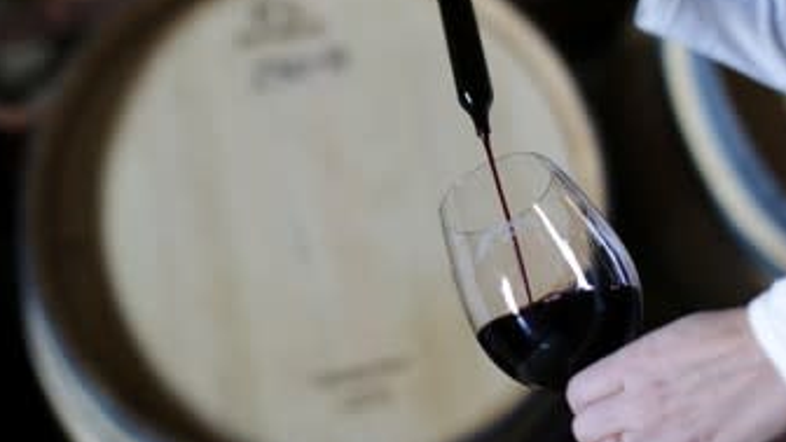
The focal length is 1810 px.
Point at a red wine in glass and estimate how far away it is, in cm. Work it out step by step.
Pixel: (562, 333)
Edges: (492, 358), (639, 302)
Span in pixels = sqrt((639 - 492)**2 + (358 - 302)**2) = 157 px
Actual span ~ 7.5 cm
Depth = focal length * actual span / span in pixels = 1810 * 7.5 / 157 = 86.5 cm
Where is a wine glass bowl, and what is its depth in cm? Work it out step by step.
Pixel: (539, 270)
Edges: (485, 164), (585, 365)
Span in pixels = sqrt((585 - 485)**2 + (365 - 164)**2) = 225 px
Actual span ~ 10.9 cm
Depth = focal length * actual span / span in pixels = 1810 * 10.9 / 225 = 87.7 cm
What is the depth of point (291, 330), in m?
1.131
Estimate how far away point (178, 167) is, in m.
1.165
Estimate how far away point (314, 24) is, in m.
1.216
